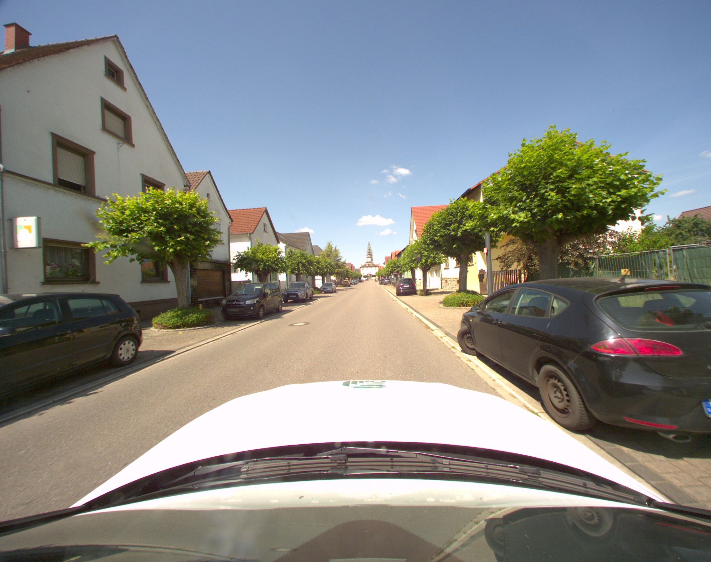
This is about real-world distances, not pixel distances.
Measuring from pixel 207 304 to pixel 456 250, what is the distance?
15237 millimetres

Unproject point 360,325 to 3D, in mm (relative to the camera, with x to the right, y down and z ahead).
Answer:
(2, 1506, 8761)

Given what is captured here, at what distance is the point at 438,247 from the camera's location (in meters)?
13.7

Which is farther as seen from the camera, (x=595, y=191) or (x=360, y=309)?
(x=360, y=309)

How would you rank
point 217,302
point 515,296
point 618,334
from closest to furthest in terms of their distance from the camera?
point 618,334 < point 515,296 < point 217,302

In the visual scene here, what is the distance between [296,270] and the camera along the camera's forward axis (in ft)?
79.4

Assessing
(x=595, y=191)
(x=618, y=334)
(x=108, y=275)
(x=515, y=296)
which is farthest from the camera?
(x=108, y=275)

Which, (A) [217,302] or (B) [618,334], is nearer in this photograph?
(B) [618,334]

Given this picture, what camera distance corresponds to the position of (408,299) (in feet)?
64.1

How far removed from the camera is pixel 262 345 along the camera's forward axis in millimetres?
6645

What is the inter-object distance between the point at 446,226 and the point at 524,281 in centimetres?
826

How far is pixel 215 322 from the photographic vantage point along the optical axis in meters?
10.7

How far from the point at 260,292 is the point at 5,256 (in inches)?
290

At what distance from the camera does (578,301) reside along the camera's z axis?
8.74 ft

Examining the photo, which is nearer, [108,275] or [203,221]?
[203,221]

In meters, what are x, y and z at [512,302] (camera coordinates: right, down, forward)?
(2.14, 0.32, 3.76)

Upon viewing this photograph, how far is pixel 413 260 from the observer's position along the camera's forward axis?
69.5ft

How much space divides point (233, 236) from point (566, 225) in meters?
23.8

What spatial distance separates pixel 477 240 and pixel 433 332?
20.9 ft

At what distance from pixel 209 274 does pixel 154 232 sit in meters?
9.75

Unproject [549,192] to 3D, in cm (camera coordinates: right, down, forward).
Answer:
(349, -158, 492)

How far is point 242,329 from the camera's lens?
9.59 metres

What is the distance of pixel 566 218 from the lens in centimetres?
587
